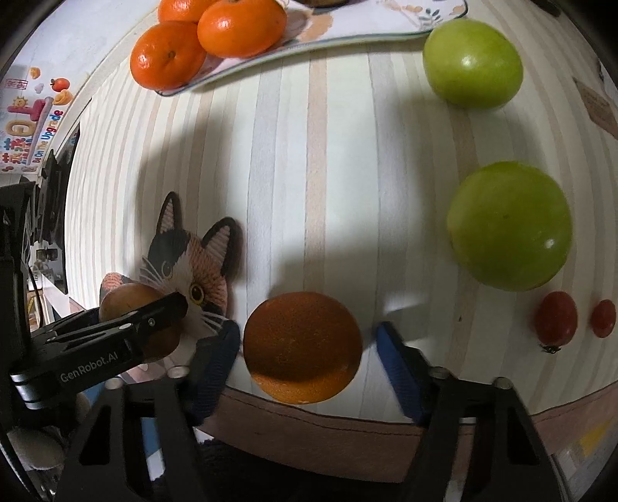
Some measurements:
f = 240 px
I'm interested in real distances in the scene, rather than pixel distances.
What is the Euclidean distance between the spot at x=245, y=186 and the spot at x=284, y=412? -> About 16.1 centimeters.
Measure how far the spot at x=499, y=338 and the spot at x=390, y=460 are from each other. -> About 11.9 centimeters.
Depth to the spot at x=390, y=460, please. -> About 12.7 centimeters.
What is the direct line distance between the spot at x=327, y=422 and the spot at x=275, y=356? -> About 9.8 centimeters.
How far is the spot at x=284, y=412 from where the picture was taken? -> About 15.2 centimeters.
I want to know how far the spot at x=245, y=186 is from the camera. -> About 14.7 centimeters.
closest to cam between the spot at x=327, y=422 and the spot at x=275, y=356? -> The spot at x=275, y=356.
